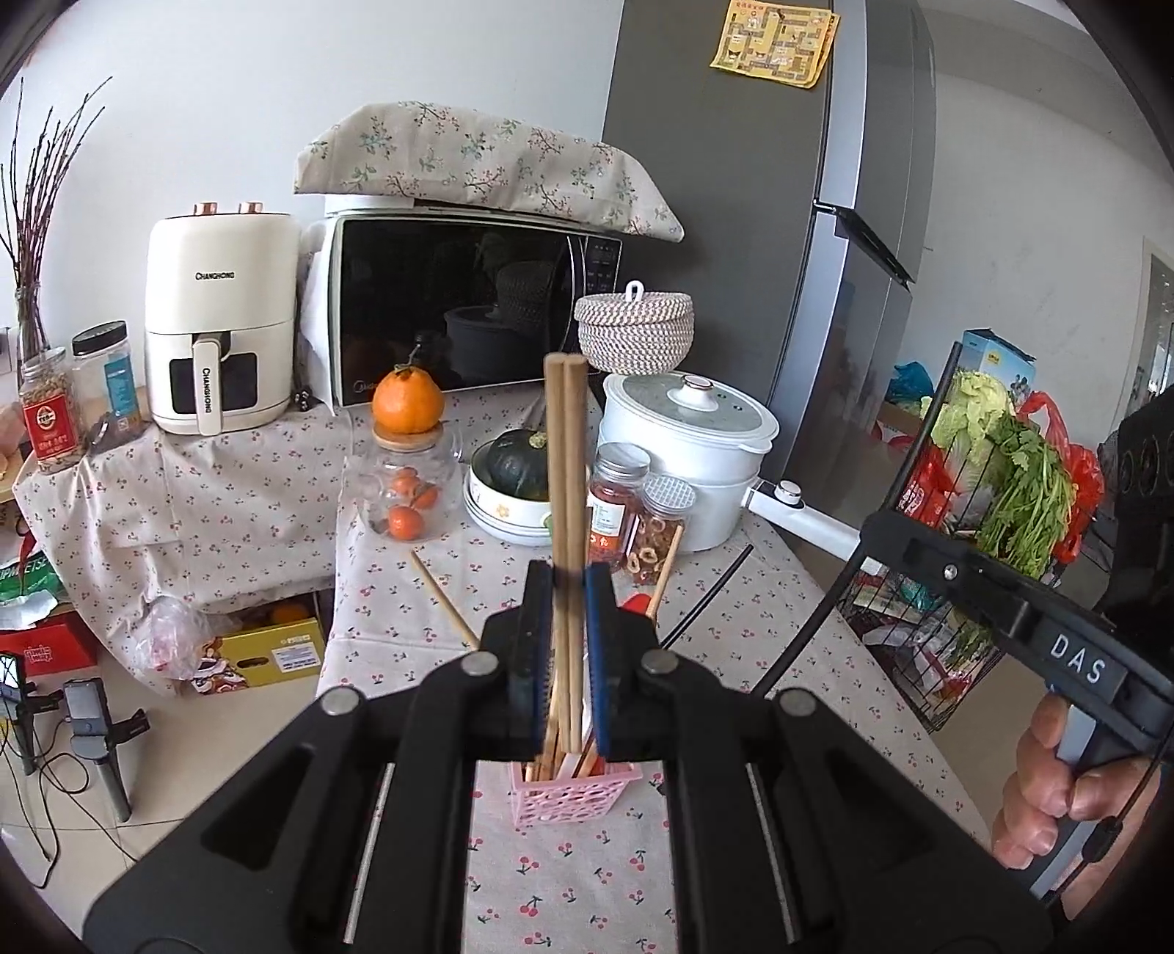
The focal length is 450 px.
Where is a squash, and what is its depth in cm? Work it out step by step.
Position in the image: (515, 459)
Edge pixels: (516, 429), (516, 497)
Apparent size = 497 - 429 = 68 px
True size ≈ 8.5 cm
Depth = focal length * true size / apparent size = 450 * 8.5 / 68 = 56.2 cm
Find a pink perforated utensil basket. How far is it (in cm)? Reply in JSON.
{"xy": [564, 800], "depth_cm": 22.9}
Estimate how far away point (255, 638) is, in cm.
51.8
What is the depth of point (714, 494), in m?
0.51
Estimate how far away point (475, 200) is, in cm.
48.6
